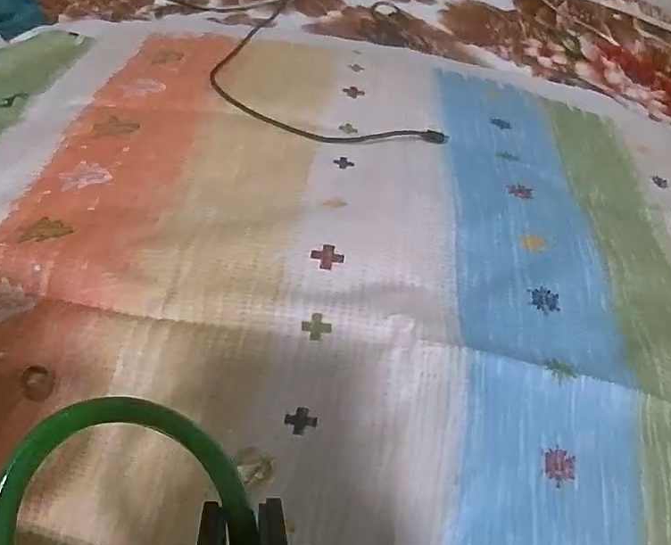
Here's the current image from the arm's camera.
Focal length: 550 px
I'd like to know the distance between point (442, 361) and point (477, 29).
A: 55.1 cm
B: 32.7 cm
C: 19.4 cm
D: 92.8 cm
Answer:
A
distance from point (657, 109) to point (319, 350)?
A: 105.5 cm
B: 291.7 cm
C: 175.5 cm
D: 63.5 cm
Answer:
D
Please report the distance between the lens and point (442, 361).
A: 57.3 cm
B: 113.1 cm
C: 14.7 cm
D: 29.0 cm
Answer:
D
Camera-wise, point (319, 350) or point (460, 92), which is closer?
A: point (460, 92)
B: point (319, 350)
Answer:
B
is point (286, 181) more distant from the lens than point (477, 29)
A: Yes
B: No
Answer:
B
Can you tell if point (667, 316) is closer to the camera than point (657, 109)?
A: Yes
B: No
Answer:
A
